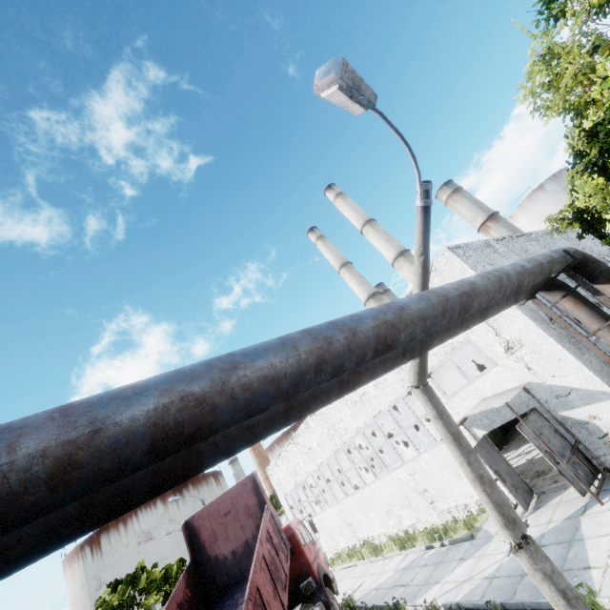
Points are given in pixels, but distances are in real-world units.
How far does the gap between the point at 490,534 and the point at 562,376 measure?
228 inches

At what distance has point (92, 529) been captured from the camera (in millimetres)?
2383

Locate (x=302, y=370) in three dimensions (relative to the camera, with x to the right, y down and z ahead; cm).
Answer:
(-2, 57, 265)

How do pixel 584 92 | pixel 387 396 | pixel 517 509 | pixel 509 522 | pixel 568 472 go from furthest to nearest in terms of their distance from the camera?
pixel 387 396
pixel 517 509
pixel 568 472
pixel 584 92
pixel 509 522

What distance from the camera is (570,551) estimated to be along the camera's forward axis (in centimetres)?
703

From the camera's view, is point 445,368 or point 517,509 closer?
point 517,509

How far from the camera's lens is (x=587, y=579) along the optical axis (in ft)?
19.9

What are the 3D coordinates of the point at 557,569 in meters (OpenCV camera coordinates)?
(4.34, 4.55, 5.25)

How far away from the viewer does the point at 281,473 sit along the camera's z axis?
26.0 m

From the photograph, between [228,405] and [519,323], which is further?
[519,323]

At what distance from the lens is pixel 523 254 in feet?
44.2

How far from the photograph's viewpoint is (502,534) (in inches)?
218

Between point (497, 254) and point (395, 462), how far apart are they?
62.2ft

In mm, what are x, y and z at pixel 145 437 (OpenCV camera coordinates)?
(-999, 832, 1909)

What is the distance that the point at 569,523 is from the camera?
26.0 feet

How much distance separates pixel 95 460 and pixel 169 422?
1.36 ft

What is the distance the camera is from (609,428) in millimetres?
8508

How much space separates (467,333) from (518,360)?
1755 millimetres

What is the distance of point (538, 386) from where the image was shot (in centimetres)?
966

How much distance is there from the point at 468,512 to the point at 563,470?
15.2ft

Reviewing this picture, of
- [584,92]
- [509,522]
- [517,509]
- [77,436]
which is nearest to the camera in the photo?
[77,436]

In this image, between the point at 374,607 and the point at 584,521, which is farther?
the point at 374,607

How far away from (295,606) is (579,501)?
9574 mm
